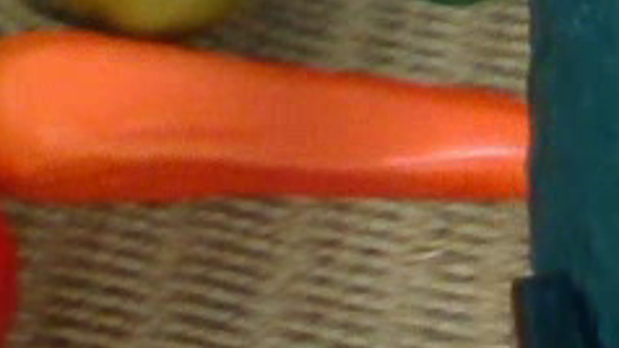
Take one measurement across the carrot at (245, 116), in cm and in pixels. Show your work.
Physical size ≈ 3.5 cm
Edge pixels: (245, 61), (245, 198)
Apparent size = 198 - 61 = 137 px
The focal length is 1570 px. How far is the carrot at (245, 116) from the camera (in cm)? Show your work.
Depth = focal length × physical size / apparent size = 1570 × 3.5 / 137 = 40.1 cm
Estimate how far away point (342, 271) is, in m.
0.41
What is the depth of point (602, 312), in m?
0.17
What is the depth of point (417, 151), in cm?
38.8
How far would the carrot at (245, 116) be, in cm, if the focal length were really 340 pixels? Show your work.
Depth = focal length × physical size / apparent size = 340 × 3.5 / 137 = 8.7 cm
